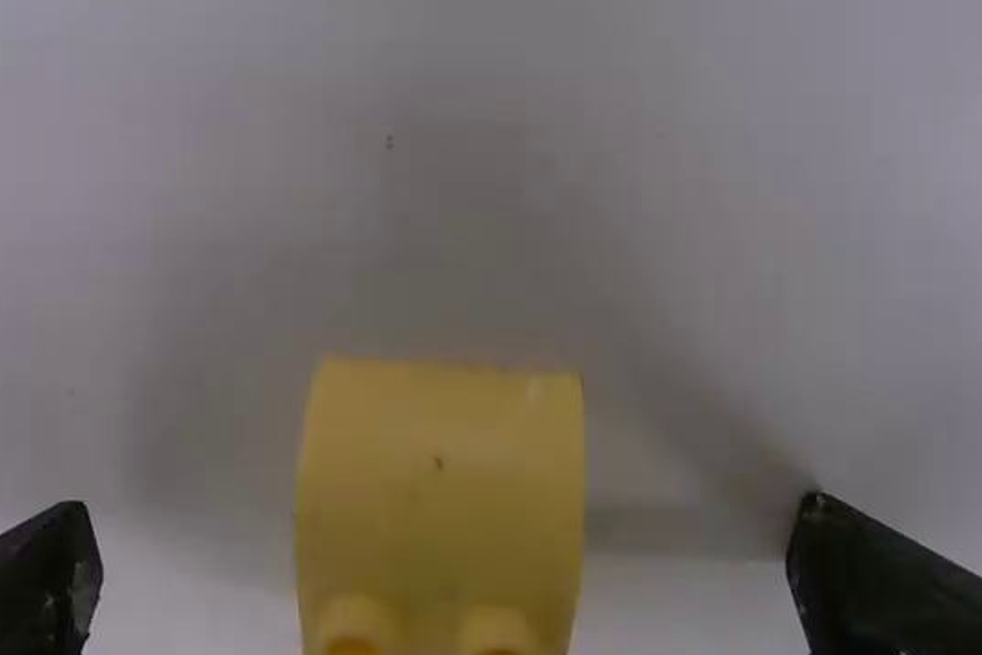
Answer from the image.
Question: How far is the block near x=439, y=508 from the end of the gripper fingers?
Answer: 20 mm

